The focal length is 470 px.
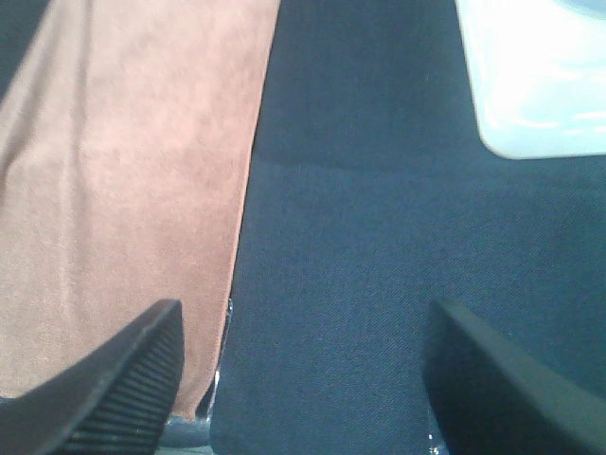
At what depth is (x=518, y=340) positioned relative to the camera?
1.255 ft

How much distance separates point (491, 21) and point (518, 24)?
0.072m

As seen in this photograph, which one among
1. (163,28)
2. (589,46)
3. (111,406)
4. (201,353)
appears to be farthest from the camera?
(163,28)

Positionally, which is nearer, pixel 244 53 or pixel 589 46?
pixel 589 46

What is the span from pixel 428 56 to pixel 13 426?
0.505 m

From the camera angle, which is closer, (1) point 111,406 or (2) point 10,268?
(1) point 111,406

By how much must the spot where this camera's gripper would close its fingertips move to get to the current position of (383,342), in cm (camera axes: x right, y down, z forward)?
(6.7, 7.8, 27.3)

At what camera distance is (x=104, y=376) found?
80 mm

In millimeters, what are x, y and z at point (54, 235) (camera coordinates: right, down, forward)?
(-242, 24, 464)

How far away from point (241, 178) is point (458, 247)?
0.213 metres

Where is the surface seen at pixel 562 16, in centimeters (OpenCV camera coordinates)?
(15.4, -11.5, 28.4)

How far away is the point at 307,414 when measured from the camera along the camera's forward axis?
0.378 meters

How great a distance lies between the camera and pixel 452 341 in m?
0.102

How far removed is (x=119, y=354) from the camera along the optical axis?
0.088m

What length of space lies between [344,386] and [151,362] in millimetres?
314

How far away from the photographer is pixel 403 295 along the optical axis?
0.407 m

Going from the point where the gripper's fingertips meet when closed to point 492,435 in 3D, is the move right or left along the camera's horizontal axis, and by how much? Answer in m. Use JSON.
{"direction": "right", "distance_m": 0.033}

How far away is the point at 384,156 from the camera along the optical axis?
1.510ft

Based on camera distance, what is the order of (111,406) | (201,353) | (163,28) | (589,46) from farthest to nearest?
1. (163,28)
2. (201,353)
3. (589,46)
4. (111,406)

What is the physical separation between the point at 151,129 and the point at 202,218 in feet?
0.399

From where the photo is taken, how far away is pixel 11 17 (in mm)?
587

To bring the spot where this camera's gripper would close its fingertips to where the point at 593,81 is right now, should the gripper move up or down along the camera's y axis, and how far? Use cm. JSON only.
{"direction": "up", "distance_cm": 11.9}

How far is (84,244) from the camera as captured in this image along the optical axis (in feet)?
1.501

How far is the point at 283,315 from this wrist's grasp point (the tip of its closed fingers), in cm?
29.7

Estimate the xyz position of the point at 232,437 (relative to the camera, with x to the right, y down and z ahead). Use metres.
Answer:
(-0.056, 0.179, 0.378)

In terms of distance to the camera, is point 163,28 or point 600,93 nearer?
point 600,93

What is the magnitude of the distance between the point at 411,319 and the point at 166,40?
407 millimetres
